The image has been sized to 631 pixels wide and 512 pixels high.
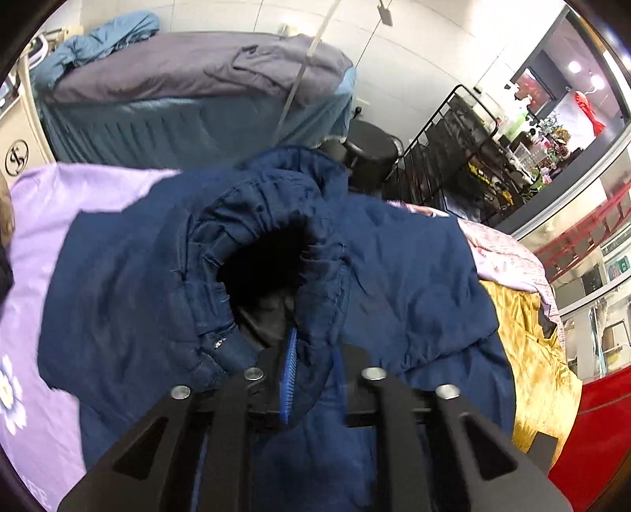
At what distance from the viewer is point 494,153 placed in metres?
0.62

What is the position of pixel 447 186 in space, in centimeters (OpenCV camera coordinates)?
(52.9, -30.8, 82.2)

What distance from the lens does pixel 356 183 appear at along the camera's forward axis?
127.7 cm

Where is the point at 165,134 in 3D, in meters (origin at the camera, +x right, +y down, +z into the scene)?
(-0.539, -0.467, 0.649)

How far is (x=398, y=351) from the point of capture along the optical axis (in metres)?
0.23

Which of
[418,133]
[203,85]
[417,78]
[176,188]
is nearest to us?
[176,188]

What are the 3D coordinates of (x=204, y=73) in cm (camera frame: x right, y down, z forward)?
(-31.5, -54.4, 46.8)

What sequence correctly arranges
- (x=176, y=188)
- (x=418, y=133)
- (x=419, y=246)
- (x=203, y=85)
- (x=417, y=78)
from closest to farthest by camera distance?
(x=176, y=188) < (x=419, y=246) < (x=203, y=85) < (x=417, y=78) < (x=418, y=133)

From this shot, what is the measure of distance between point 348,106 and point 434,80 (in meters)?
0.66

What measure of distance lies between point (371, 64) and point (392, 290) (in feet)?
4.03

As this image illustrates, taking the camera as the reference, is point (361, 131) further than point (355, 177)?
No

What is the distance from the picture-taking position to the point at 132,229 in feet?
0.58

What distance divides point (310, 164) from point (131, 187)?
280mm

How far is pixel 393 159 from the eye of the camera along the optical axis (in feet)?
3.11

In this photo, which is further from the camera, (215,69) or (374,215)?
(215,69)

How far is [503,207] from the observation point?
0.79 metres

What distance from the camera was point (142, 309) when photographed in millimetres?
149

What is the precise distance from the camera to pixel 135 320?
0.14 m

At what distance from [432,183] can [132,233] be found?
1024 millimetres

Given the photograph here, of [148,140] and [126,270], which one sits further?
[148,140]

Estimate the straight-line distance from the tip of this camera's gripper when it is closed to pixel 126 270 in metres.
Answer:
0.16

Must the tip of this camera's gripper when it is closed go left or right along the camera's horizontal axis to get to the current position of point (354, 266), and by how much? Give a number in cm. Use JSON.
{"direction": "right", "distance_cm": 4.6}

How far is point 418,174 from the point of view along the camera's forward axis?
101.2 cm

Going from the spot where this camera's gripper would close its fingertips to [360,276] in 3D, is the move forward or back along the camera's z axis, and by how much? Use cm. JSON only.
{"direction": "forward", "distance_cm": 13.8}

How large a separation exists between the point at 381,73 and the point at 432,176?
623 millimetres

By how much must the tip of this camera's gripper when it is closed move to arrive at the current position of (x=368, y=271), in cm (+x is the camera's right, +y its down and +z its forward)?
(6.2, -2.6, 14.3)

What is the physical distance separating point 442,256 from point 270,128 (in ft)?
2.04
